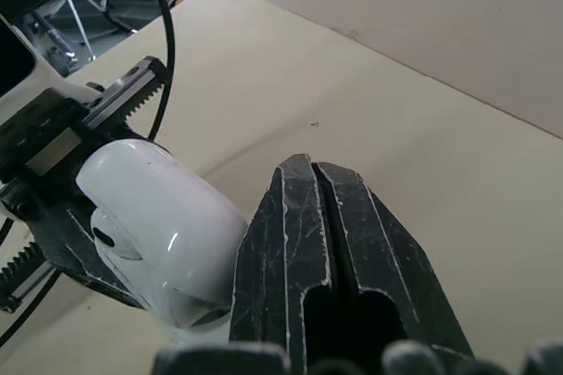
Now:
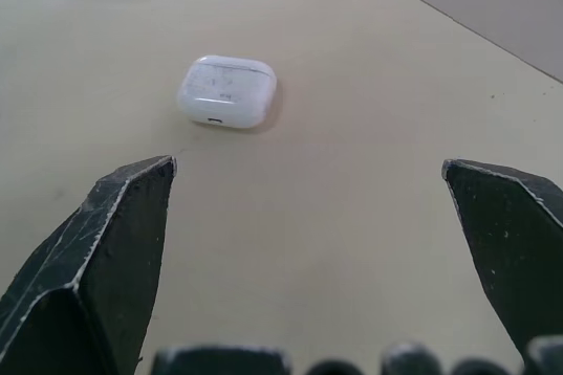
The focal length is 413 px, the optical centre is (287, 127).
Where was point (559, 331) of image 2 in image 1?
on the gripper
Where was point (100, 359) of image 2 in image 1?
on the gripper
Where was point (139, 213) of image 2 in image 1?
on the gripper
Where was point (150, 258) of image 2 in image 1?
on the gripper
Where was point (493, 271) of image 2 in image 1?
on the gripper
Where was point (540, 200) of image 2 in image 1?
on the gripper
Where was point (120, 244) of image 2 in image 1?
on the gripper
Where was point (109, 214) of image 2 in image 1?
on the gripper
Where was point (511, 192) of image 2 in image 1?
on the gripper
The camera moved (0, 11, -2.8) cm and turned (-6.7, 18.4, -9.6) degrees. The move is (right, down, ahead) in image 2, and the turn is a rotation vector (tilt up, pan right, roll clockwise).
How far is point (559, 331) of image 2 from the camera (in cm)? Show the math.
In image 1: it moves with the camera, so can't triangulate
Depth ≈ 6.4 cm
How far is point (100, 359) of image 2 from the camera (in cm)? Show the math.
In image 1: it moves with the camera, so can't triangulate
Depth ≈ 6.2 cm
